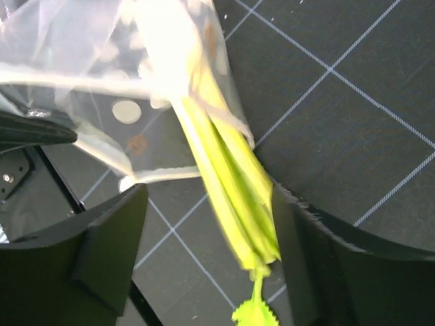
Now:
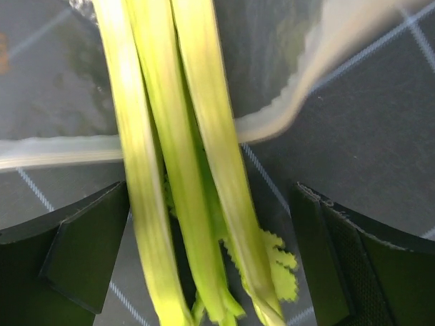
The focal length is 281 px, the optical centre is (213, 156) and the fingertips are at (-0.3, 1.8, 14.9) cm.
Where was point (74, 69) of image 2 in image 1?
[172, 139]
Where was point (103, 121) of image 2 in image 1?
[187, 159]
